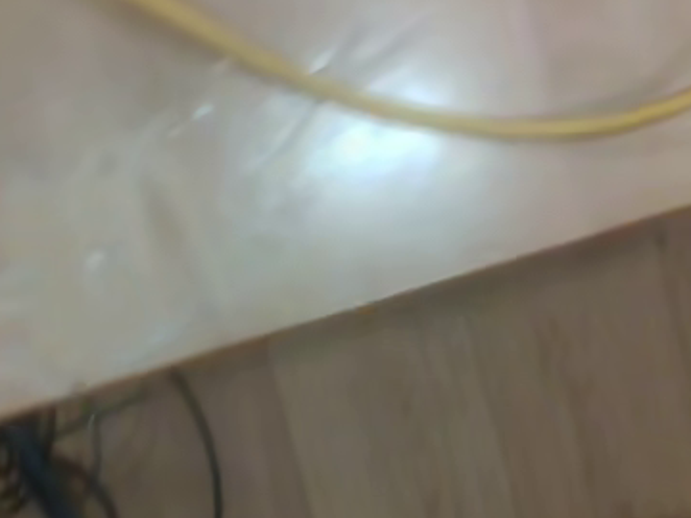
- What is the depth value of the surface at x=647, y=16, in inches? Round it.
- approx. 13 in
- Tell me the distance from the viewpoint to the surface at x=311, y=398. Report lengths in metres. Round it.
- approx. 1.08 m
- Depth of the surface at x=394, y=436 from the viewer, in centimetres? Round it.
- approx. 109 cm
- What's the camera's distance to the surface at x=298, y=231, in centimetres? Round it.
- approx. 33 cm
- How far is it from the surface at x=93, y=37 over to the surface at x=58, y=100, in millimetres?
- approx. 20 mm
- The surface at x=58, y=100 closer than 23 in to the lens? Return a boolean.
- true
